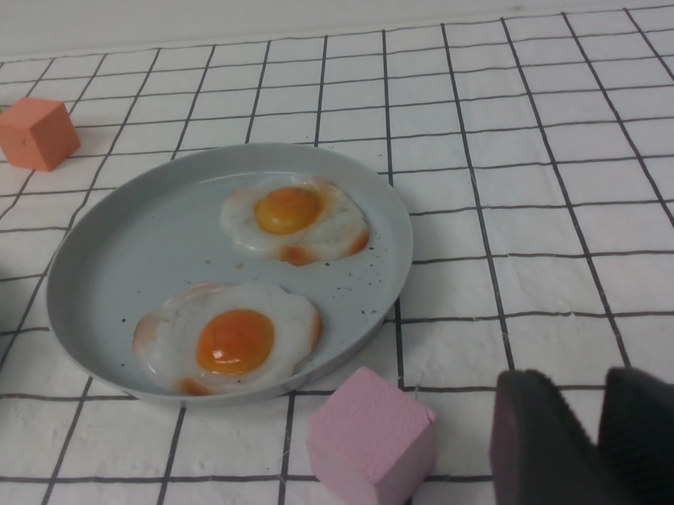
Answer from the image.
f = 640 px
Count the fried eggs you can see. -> There are two fried eggs.
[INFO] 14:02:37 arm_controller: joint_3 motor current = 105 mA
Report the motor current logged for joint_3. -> 105 mA
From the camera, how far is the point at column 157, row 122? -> 46.6 cm
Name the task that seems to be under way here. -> Possibly picking up the pink block
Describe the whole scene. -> A round grey plate holding what look like fried eggs sits on a white cloth with a dark grid pattern. A pink block lies in front of it and an orange block is behind it to the left. Dark gripper fingers show at the bottom right.
